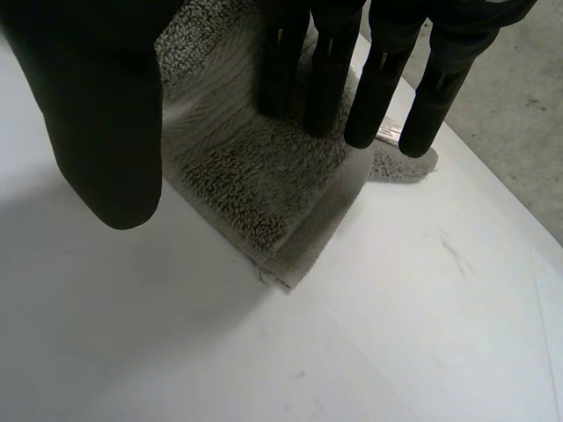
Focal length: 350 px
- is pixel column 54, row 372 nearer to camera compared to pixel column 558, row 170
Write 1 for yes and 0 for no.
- 1
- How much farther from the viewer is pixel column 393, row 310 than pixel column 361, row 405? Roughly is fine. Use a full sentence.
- Relative to the camera, pixel column 393, row 310 is deeper than pixel column 361, row 405 by 5 cm.
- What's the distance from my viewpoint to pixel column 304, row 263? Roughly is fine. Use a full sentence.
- From where the picture was taken, pixel column 304, row 263 is about 16 cm away.
